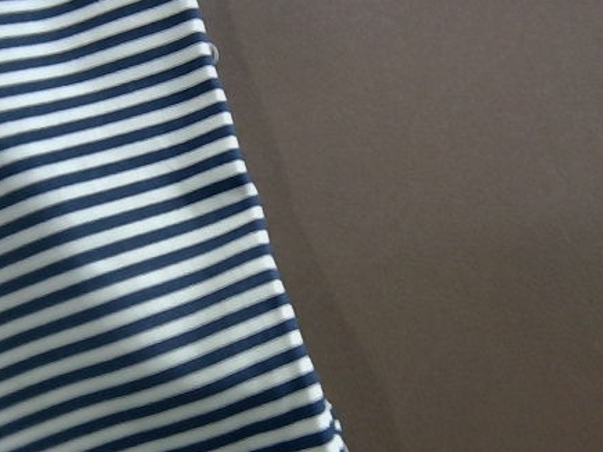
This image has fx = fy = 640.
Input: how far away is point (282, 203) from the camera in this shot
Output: ~161 mm
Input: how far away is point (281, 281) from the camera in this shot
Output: ~160 mm
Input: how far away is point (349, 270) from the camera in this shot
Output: ~159 mm
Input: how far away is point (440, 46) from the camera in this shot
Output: ~162 mm
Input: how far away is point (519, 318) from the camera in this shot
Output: ~157 mm
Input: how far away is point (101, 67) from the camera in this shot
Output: ~159 mm
